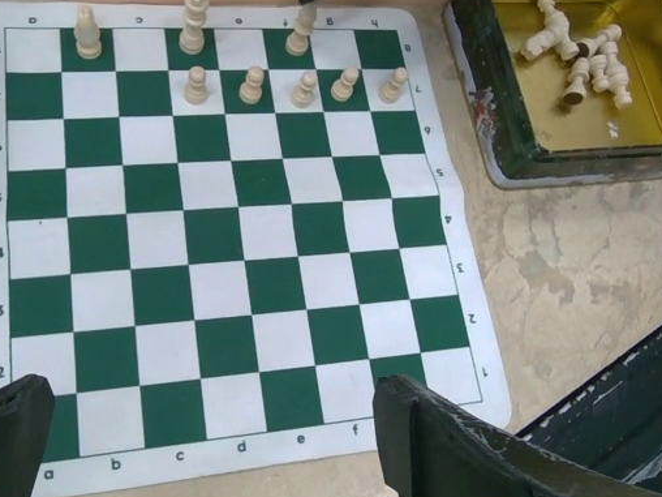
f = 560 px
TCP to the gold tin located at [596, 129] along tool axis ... 0.319 m.
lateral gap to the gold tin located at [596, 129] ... 0.290 m right.
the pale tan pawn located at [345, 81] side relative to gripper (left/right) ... Right.
